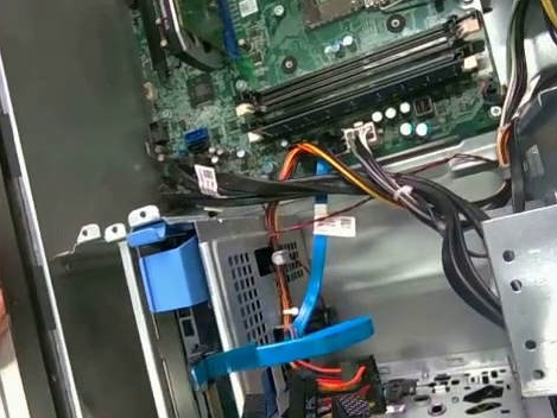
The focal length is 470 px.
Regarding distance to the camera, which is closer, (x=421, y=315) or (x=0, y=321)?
(x=421, y=315)

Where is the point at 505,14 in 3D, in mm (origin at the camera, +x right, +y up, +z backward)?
(139, 118, -294)

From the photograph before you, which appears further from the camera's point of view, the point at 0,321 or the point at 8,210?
the point at 0,321

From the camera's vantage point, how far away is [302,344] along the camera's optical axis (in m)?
0.168

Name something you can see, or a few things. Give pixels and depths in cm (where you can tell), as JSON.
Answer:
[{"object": "black plug", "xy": [304, 401], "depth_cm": 16.2}, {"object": "flat blue cable", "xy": [286, 354]}]

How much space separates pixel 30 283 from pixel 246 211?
15.3 cm

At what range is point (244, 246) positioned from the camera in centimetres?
25.3

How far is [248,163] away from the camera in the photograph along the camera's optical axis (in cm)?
34.8

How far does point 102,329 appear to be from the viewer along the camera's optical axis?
27.3 cm

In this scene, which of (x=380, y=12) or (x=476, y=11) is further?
(x=380, y=12)

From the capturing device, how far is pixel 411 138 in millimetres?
306

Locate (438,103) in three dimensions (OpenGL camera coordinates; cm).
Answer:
(10.1, 6.6, -30.0)

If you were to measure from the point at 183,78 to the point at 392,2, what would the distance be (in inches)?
6.36

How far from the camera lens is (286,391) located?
0.851 ft

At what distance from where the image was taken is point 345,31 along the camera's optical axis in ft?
1.057

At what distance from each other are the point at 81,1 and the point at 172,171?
5.46 inches

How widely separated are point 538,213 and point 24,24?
0.271m

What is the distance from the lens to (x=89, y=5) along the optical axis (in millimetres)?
340
